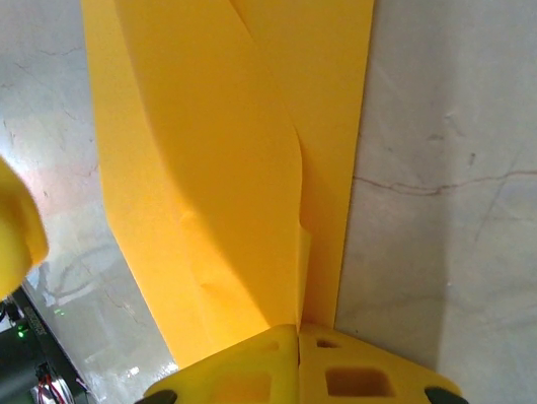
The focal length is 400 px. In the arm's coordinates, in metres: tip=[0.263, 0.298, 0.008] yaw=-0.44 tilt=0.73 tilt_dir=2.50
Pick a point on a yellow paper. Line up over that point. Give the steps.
Yellow paper: pixel (227, 57)
Spot straight below the gripper: (304, 342)
Gap right in the image: about -0.014 m
Gap up in the image: about 0.064 m
Image right, in the arm's axes = (cos(yaw), sin(yaw)) = (cos(-0.44), sin(-0.44)) = (0.905, -0.426)
Image up, in the arm's axes = (-sin(yaw), cos(yaw)) = (0.426, 0.905)
Move = gap right * image right + gap up * image up = -0.014 * (0.905, -0.426) + 0.064 * (0.426, 0.905) = (0.015, 0.064) m
Goal = tip + move = (0.263, 0.298) + (0.015, 0.064) = (0.278, 0.362) m
Length of the move = sqrt(0.015^2 + 0.064^2) = 0.066 m
Lined up before the move (within 0.02 m)? 0.066 >= 0.02, so no
